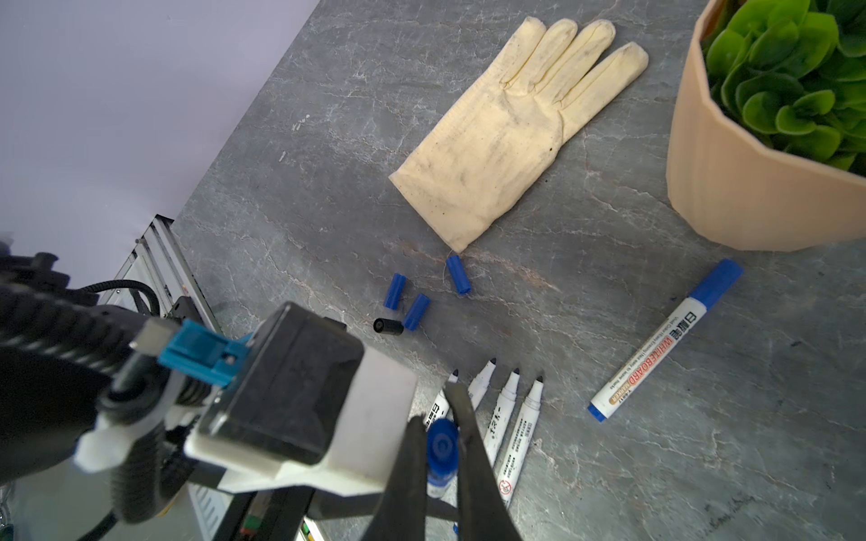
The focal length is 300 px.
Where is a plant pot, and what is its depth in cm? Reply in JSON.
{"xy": [756, 198], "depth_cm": 14.6}
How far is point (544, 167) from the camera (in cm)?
27.6
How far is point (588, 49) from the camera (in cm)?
28.6
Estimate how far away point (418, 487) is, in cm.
6.8
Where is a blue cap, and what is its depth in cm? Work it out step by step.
Pixel: (726, 273)
Edges: (699, 301), (735, 262)
Size in the image = sqrt((735 - 699)^2 + (301 - 262)^2) = 53 px
True size: about 3.4 cm
Depth = focal length * true size / size in the image = 300 * 3.4 / 53 = 19.2 cm
